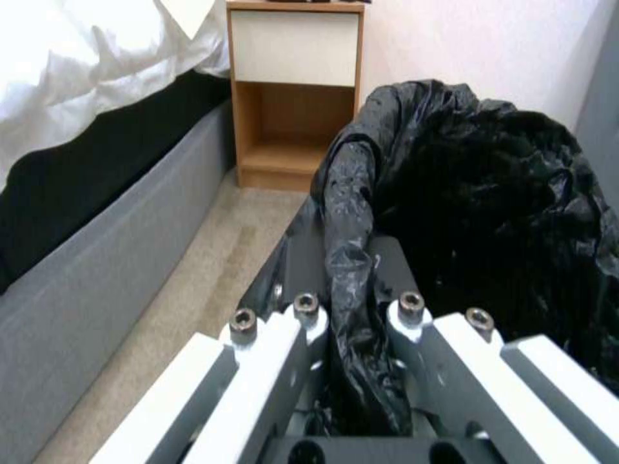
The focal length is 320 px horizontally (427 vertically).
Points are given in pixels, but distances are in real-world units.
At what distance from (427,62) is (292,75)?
56.2 centimetres

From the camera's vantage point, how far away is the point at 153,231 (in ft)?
2.27

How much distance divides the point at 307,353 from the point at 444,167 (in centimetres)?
13.1

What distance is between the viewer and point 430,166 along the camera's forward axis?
0.18m

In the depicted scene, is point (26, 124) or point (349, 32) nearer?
point (26, 124)

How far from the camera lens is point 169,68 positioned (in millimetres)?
671

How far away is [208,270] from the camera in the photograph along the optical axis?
78.5cm

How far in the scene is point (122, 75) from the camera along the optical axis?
54.1 centimetres

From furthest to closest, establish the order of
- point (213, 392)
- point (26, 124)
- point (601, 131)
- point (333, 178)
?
point (601, 131)
point (26, 124)
point (333, 178)
point (213, 392)

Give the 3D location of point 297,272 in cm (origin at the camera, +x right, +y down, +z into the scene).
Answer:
(-0.3, 1.0, 10.7)

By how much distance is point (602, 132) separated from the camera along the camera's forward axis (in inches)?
40.43

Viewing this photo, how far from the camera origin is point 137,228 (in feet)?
2.11

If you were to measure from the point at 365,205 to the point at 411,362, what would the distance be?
0.153 feet

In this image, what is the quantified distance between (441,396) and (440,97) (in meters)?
0.12

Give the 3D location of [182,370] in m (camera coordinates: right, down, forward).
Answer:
(-0.030, 0.025, 0.074)

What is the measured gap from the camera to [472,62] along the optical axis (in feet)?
3.78

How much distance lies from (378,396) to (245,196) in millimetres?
998

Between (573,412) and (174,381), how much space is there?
0.279ft

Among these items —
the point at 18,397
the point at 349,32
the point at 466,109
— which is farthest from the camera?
the point at 349,32

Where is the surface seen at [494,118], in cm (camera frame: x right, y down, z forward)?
(10.1, -4.6, 16.9)

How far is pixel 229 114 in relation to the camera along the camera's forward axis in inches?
44.77

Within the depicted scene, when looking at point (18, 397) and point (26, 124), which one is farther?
point (18, 397)

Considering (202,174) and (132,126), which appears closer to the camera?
(132,126)
